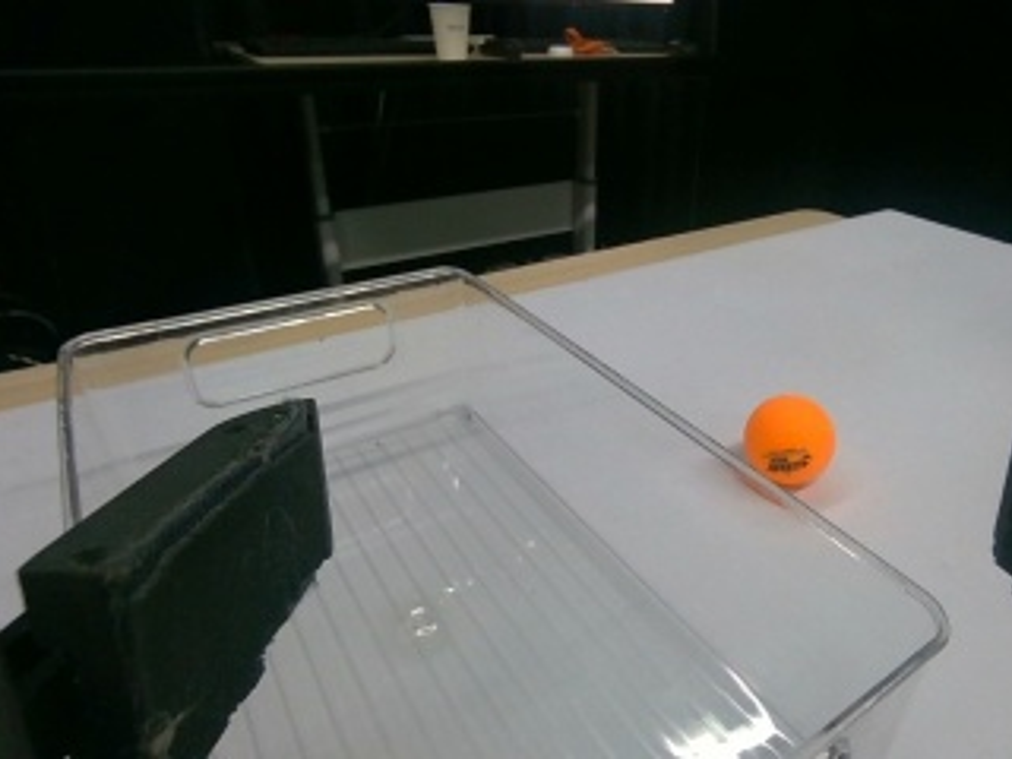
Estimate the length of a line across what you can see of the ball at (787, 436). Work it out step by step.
Physical span ≈ 4.1 cm
Edge pixels: (755, 412), (828, 467)
Span in the image = √((828 - 755)² + (467 - 412)²) = 91 px
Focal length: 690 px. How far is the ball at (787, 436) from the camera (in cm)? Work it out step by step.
Depth = focal length × physical span / span in the image = 690 × 4.1 / 91 = 31.1 cm
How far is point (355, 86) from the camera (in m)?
1.093
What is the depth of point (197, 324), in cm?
27.5
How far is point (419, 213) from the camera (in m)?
1.907
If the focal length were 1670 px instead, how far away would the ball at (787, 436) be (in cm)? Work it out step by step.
Depth = focal length × physical span / span in the image = 1670 × 4.1 / 91 = 75.2 cm
